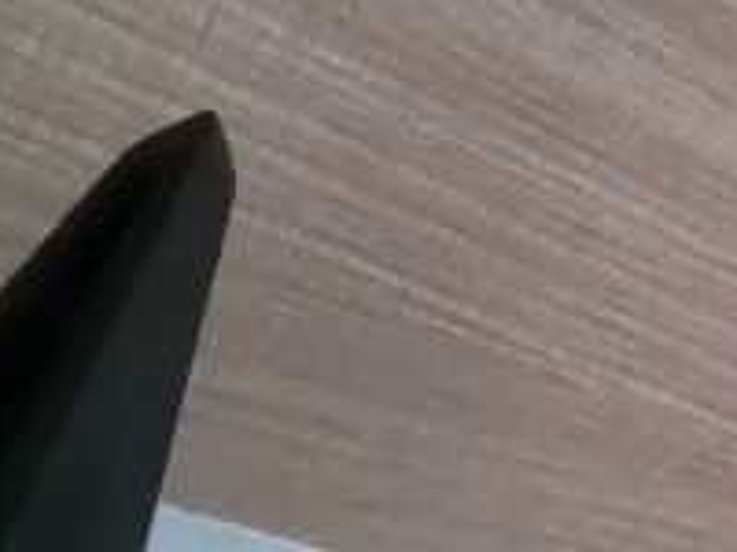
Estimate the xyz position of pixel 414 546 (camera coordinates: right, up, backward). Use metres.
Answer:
(0.012, -0.062, -0.283)

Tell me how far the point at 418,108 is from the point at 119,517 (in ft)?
0.49

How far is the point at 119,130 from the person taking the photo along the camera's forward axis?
23.0cm

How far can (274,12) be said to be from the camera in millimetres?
226

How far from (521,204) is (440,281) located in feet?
0.08

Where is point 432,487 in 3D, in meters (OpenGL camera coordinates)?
(0.016, -0.048, -0.277)

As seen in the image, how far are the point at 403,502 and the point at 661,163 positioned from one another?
96mm

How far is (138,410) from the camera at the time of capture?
10.5cm

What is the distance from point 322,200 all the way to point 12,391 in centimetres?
15.4

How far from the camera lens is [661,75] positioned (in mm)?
245

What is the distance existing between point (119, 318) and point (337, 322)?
0.16 m

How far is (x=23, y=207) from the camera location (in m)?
0.23

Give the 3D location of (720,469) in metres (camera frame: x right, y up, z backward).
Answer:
(0.088, -0.049, -0.294)

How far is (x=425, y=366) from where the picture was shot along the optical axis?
0.26 m

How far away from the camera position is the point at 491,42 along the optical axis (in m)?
0.24

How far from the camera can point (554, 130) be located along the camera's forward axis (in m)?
0.25

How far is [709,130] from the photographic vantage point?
0.25 m
